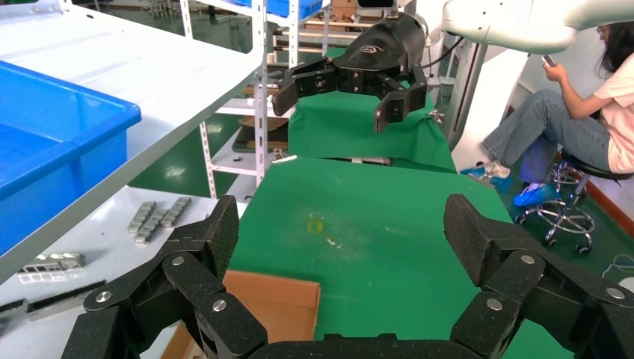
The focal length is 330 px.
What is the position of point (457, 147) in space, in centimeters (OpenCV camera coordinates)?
(85.0, -21.7, 197.0)

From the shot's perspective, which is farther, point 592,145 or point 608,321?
point 592,145

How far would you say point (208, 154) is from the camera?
175.4 centimetres

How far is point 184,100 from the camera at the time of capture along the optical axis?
481mm

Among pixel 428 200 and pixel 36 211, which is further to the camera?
pixel 428 200

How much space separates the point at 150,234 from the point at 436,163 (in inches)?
43.28

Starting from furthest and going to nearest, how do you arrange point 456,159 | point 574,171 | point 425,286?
point 574,171
point 456,159
point 425,286

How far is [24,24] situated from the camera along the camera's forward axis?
58.3 cm

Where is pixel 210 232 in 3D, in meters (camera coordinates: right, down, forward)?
(-0.040, 0.018, 0.121)

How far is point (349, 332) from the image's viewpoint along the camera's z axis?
1.652 feet

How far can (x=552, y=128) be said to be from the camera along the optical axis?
66.64 inches

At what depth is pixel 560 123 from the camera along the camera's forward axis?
1.638 m

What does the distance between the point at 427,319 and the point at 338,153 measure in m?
1.016

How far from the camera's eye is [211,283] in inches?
3.70

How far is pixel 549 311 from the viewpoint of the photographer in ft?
0.321

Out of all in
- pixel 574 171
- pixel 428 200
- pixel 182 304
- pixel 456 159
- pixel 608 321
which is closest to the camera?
pixel 608 321

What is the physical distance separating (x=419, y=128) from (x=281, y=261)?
0.985 metres

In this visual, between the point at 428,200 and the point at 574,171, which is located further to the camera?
the point at 574,171

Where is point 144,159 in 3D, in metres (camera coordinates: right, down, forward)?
(-0.197, -0.027, 0.369)

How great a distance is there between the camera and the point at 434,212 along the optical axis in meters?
0.762

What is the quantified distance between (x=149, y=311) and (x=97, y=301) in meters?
0.014

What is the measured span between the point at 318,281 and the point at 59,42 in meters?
0.606

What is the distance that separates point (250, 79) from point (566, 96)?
170.3cm
